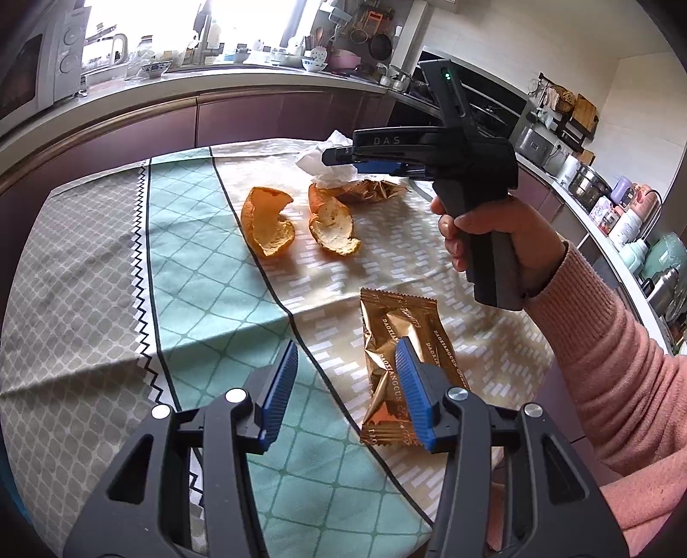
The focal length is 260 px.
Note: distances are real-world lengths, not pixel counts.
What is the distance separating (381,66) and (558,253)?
2175 millimetres

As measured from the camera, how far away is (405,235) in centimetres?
28.2

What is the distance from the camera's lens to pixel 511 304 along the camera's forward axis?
186 mm

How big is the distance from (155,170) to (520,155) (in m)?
1.943

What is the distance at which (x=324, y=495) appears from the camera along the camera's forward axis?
99 millimetres

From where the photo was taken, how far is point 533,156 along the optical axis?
132.4cm

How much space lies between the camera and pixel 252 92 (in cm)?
57.9

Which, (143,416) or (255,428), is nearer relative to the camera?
(255,428)

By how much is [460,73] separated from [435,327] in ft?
7.140

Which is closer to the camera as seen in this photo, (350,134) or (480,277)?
(480,277)

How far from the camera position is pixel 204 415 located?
7.1 cm

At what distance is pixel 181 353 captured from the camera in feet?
0.404

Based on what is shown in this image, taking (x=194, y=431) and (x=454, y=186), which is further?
(x=454, y=186)

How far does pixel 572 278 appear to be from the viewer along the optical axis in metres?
0.148

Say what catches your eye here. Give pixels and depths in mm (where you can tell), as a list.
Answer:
- sealed gold snack wrapper [384, 358]: 147 mm
- tablecloth [86, 258]

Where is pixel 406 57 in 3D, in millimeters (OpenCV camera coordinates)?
(479, -1756, 1529)

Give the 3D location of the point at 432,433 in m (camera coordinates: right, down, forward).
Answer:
(0.024, 0.044, 0.063)

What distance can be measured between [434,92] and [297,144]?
250 millimetres
